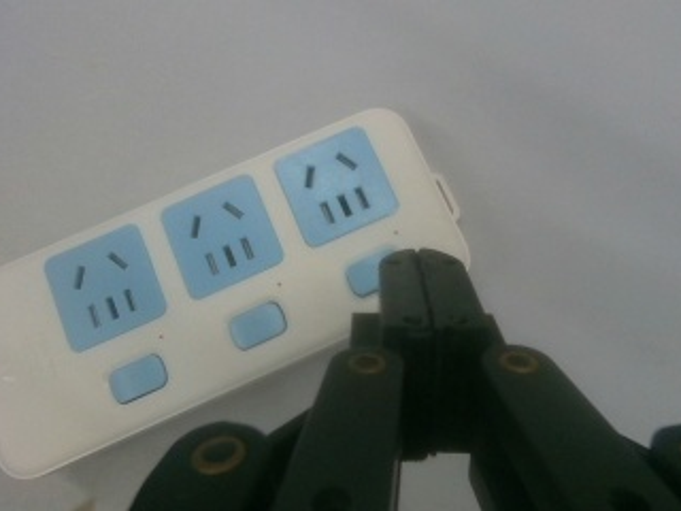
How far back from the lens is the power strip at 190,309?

156 millimetres

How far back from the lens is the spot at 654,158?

181 millimetres

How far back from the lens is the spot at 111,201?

197 millimetres

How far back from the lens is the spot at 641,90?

186 millimetres

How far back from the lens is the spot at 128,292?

159 millimetres

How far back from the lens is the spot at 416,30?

199 millimetres

